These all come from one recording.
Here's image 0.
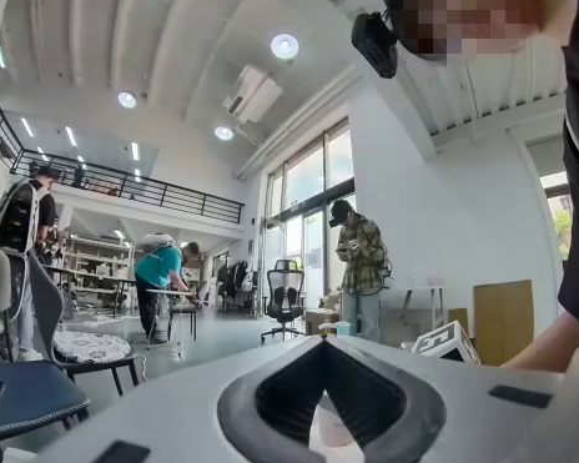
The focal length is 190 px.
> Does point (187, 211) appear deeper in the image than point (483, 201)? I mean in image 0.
yes
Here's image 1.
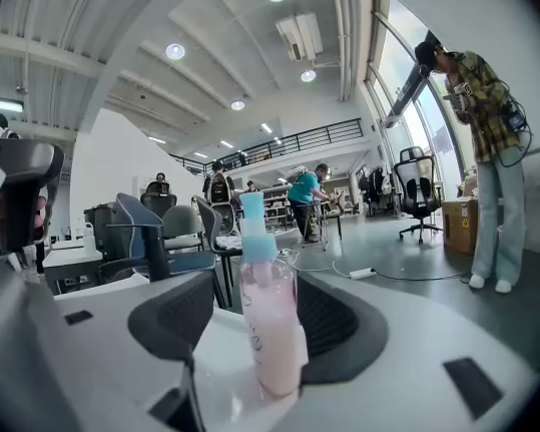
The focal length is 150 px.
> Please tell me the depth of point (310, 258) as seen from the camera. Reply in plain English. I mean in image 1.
Approximately 1.82 m.
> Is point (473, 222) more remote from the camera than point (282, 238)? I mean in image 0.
no
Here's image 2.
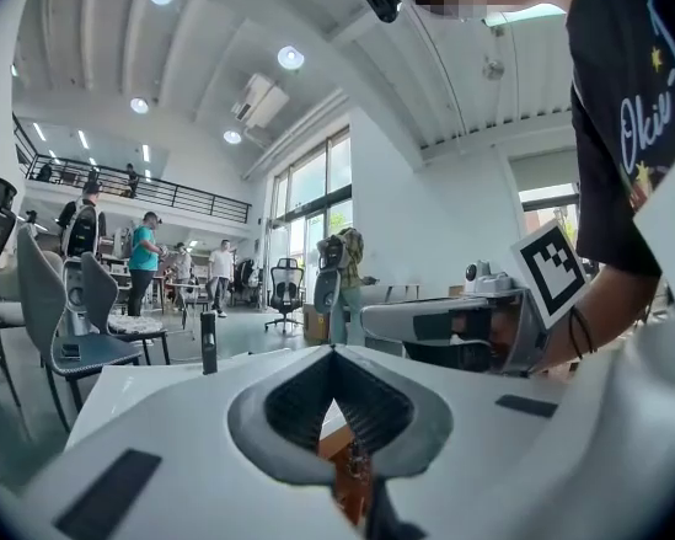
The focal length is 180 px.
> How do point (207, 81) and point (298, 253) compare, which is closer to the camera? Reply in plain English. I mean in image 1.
The closer one is point (298, 253).
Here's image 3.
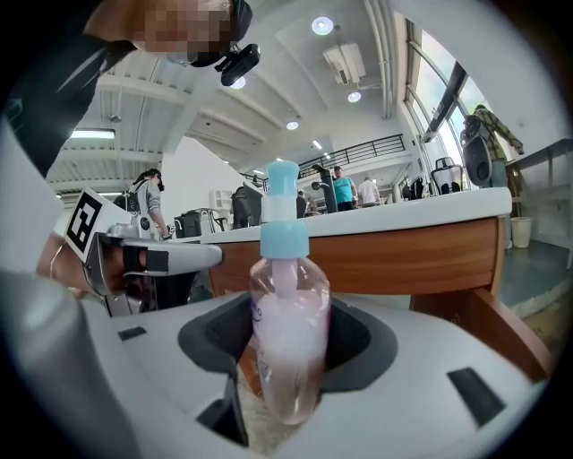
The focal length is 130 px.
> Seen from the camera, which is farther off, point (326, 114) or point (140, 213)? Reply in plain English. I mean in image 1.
Point (326, 114) is deeper.
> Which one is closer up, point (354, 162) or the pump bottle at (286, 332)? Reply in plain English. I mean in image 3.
The pump bottle at (286, 332) is nearer the lens.
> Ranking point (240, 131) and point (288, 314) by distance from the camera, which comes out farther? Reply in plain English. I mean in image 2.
Farther: point (240, 131)
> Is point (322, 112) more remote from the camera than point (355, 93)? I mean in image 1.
yes
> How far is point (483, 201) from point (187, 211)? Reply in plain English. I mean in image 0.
I get 6.61 m.
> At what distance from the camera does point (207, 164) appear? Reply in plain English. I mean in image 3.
Depth: 3.59 m.
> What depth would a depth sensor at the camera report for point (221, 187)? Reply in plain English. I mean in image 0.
Point (221, 187) sits about 6.22 m away.
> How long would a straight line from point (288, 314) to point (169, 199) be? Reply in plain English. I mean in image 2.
They're about 4.99 m apart.
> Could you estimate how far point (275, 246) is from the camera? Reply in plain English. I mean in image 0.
4.55 m or so.
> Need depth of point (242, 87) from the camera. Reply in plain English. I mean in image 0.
About 3.84 m from the camera.
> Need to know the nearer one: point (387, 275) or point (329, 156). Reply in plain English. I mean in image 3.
Point (387, 275) is closer.
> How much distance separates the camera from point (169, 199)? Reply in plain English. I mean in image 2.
Roughly 4.05 m.
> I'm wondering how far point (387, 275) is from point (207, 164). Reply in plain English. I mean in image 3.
I'd say 4.71 m.
